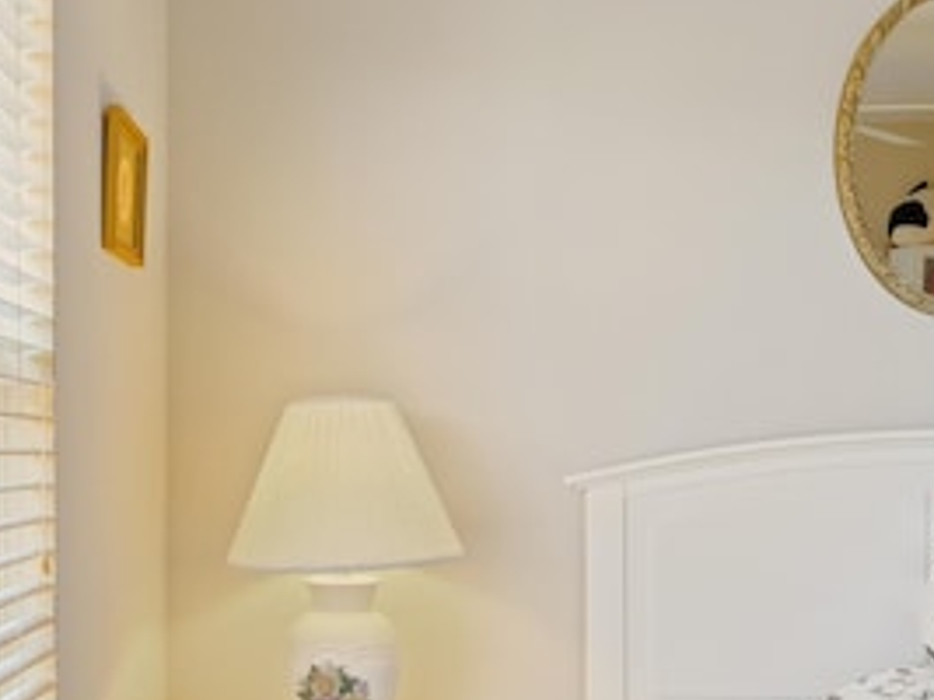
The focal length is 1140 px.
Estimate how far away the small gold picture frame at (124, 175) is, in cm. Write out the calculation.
Edge pixels: (124, 107), (124, 264)
True span ≈ 26.4 cm
Span in pixels = 264 − 107 = 157 px
Depth = focal length × true span ÷ span in pixels = 1140 × 26.4 ÷ 157 = 191.7 cm
